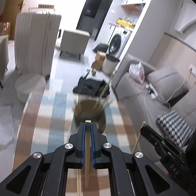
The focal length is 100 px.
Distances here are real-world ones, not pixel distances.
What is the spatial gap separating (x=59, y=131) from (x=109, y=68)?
54.64 inches

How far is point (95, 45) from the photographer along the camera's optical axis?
9.449ft

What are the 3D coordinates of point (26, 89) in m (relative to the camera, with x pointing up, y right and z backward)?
(0.067, -0.534, -0.636)

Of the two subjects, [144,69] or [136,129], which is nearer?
[136,129]

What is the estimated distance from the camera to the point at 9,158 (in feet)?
1.269

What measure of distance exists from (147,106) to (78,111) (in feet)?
2.281

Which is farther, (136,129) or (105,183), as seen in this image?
(136,129)

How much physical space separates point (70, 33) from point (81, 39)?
0.191m

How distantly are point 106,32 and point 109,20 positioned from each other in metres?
0.472

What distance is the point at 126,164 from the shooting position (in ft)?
0.203

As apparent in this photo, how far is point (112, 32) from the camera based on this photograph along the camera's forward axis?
239.6cm

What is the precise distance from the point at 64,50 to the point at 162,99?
1589 millimetres

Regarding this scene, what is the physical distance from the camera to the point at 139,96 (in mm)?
878

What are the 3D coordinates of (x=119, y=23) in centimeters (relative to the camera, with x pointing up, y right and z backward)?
(159.2, 49.7, -174.0)

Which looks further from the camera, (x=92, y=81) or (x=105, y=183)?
(x=92, y=81)

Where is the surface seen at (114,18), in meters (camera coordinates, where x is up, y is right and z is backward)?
(2.497, 0.606, -2.498)

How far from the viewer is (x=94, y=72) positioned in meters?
1.443

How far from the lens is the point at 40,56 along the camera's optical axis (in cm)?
75.6

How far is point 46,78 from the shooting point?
1.057 meters

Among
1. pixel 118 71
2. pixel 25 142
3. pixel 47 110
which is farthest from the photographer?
pixel 118 71

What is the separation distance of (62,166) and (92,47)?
2.901 m

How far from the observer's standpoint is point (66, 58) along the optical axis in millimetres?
1586

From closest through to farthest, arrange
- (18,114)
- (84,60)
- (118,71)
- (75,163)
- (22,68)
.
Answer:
(75,163)
(18,114)
(22,68)
(118,71)
(84,60)
